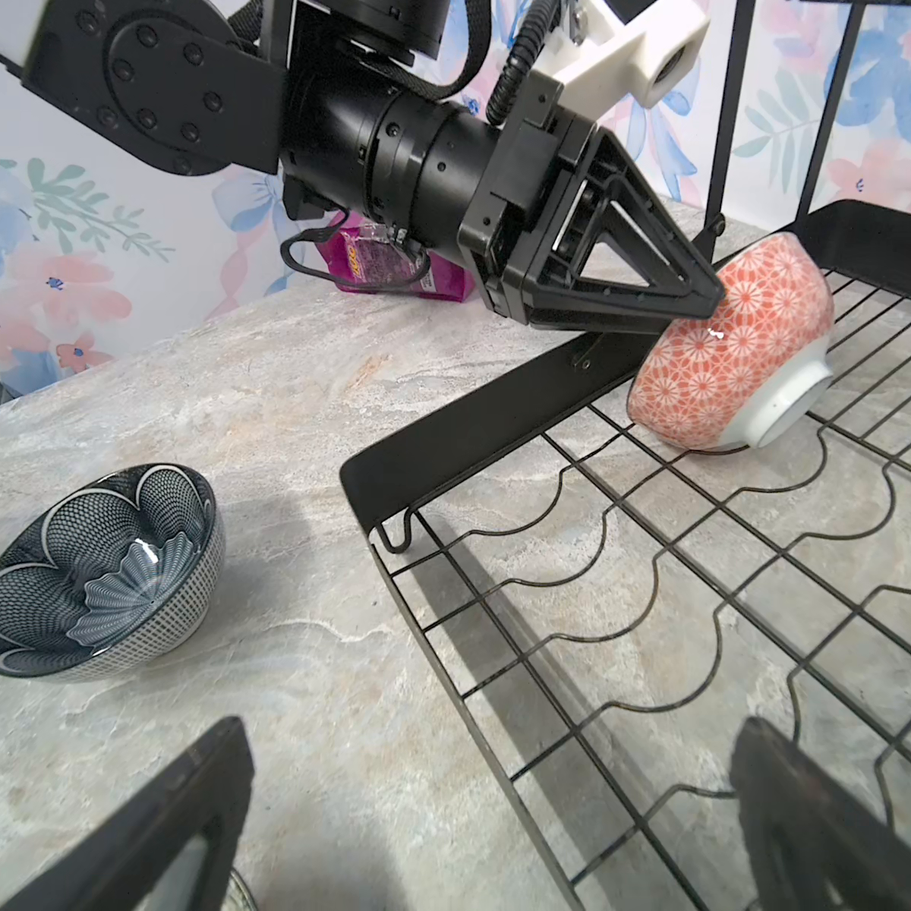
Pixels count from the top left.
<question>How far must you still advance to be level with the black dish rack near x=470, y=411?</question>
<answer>about 20.1 cm</answer>
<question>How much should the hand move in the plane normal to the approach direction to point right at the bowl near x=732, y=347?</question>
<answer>right by 10.8 cm, up by 2.4 cm</answer>
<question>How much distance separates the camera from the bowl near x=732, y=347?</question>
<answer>about 23.8 cm</answer>
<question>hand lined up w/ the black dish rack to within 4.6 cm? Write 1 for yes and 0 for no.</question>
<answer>1</answer>
